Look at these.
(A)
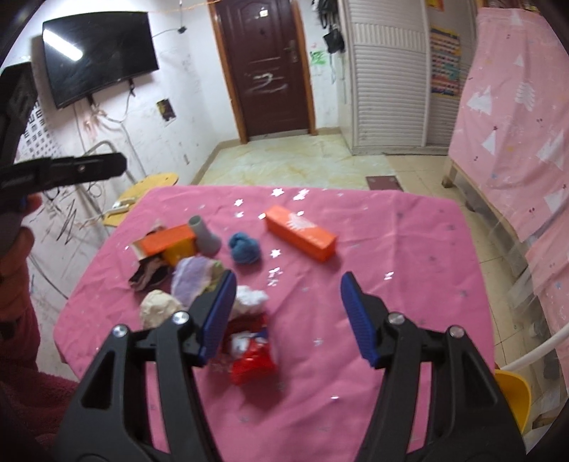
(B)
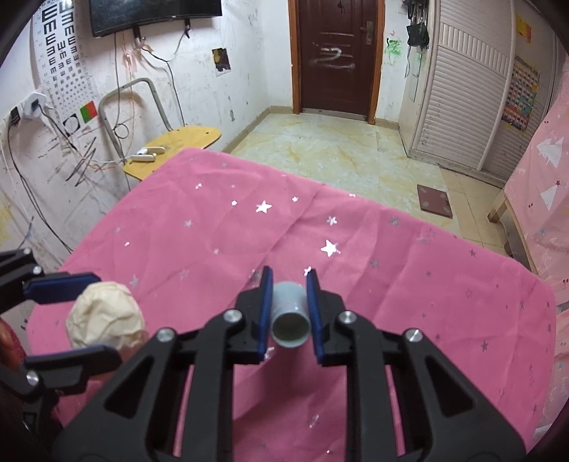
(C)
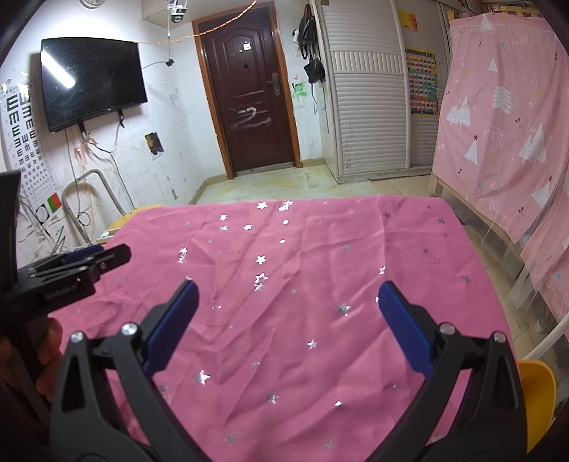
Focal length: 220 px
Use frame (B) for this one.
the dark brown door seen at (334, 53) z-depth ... 65.6 inches.
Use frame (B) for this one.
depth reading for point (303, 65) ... 72.9 inches.
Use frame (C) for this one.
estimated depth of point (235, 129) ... 91.1 inches.
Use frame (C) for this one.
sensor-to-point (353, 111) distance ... 64.7 inches.
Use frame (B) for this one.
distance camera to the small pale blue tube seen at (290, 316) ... 3.8 inches.
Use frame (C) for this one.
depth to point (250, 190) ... 88.3 inches.
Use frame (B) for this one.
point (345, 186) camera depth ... 54.8 inches.
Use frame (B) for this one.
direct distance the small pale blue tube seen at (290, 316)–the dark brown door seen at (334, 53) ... 94.3 inches.
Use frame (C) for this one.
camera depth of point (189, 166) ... 85.5 inches.
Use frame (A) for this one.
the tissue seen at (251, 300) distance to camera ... 6.2 inches.
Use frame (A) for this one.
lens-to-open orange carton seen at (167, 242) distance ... 8.9 inches.
